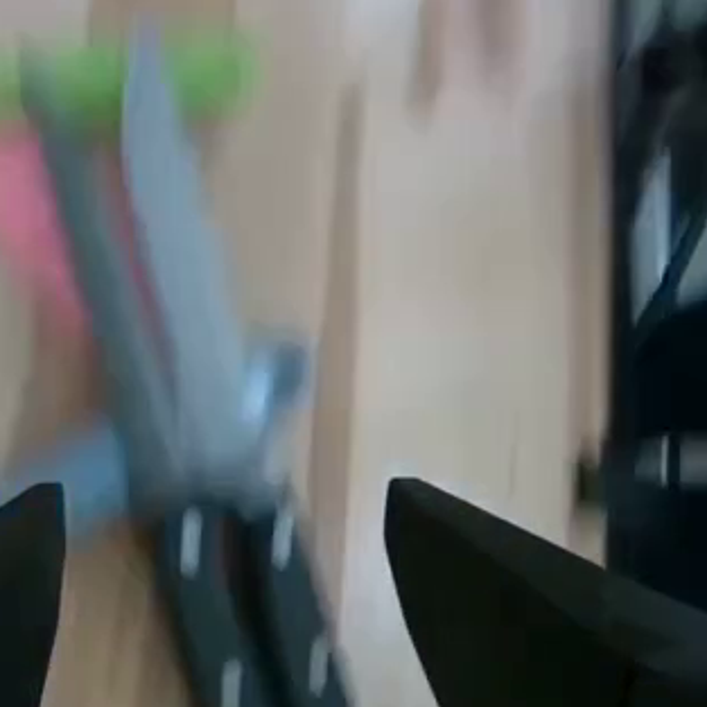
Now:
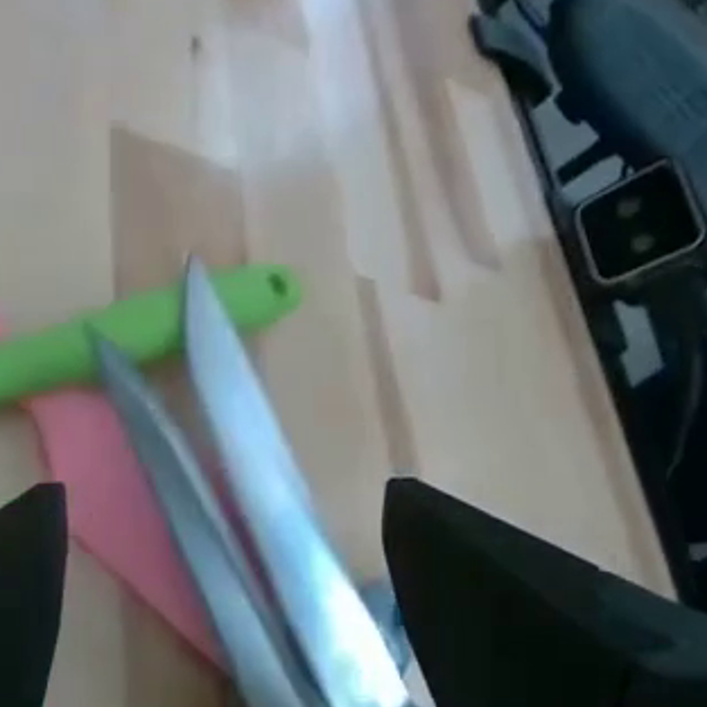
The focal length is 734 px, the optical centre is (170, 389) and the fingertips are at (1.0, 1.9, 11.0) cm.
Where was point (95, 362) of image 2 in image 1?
[41, 102]
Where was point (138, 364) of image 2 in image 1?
[84, 113]
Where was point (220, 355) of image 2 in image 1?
[153, 136]
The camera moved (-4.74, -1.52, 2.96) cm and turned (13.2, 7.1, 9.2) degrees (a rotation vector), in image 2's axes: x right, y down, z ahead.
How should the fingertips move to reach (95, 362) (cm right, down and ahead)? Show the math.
Same point in image 1: (41, 102)
Lens distortion: small
With the camera's turn undone = (41, 102) rotated by (-13.2, -7.1, -9.2) degrees = (-75, 308)
Shift in x = -75 - 95 = -170 px
Pixels from centre = -75 - 170 = -245 px
Depth = (focal length * move right - pixels from centre * move ahead) / shift = (734 * (-4.74) - (-245) * 2.96) / (-170) = (-3479.16 - (-725.2)) / (-170) = -2753.96 / (-170) = 16.2 cm
Right of the camera = (x - centre x) * depth / focal length = (95 - 170) * 16.2 / 734 = -1.7 cm
Down from the camera = (y - centre y) * depth / focal length = (362 - 389) * 16.2 / 734 = -0.6 cm
From the fingertips = (right, down, depth) - fingertips = (-1.7, -0.6, 16.2) - (1.0, 1.9, 11.0) = (-2.7, -2.5, 5.2) cm
If I closed now, would that point be between the fingertips? no
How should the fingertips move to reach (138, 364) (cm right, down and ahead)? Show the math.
Same point in image 1: (84, 113)
Lens distortion: small
With the camera's turn undone = (84, 113) rotated by (-13.2, -7.1, -9.2) degrees = (-32, 312)
Shift in x = -32 - 138 = -170 px
Pixels from centre = -32 - 170 = -202 px
Depth = (focal length * move right - pixels from centre * move ahead) / shift = (734 * (-4.74) - (-202) * 2.96) / (-170) = (-3479.16 - (-597.92)) / (-170) = -2881.24 / (-170) = 16.9 cm
Right of the camera = (x - centre x) * depth / focal length = (138 - 170) * 16.9 / 734 = -0.7 cm
Down from the camera = (y - centre y) * depth / focal length = (364 - 389) * 16.9 / 734 = -0.6 cm
From the fingertips = (right, down, depth) - fingertips = (-0.7, -0.6, 16.9) - (1.0, 1.9, 11.0) = (-1.7, -2.5, 5.9) cm
If I closed now, would that point be between the fingertips? no
